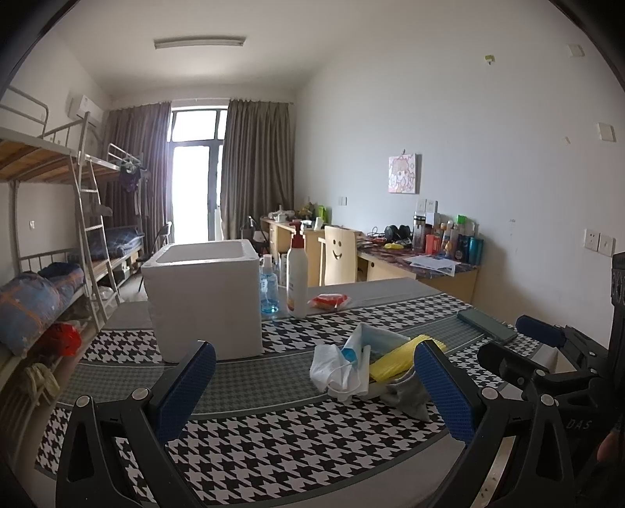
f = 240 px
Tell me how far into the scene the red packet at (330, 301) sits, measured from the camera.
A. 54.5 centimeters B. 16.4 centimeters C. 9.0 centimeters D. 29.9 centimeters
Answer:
A. 54.5 centimeters
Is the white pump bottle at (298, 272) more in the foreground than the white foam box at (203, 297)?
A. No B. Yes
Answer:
A. No
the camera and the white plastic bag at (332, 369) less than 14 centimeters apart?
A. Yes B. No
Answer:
B. No
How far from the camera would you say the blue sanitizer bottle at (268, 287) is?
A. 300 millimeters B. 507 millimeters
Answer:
B. 507 millimeters
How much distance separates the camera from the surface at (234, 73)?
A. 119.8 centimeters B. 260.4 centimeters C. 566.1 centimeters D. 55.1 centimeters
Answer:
B. 260.4 centimeters
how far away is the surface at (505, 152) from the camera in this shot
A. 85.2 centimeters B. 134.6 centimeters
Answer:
A. 85.2 centimeters
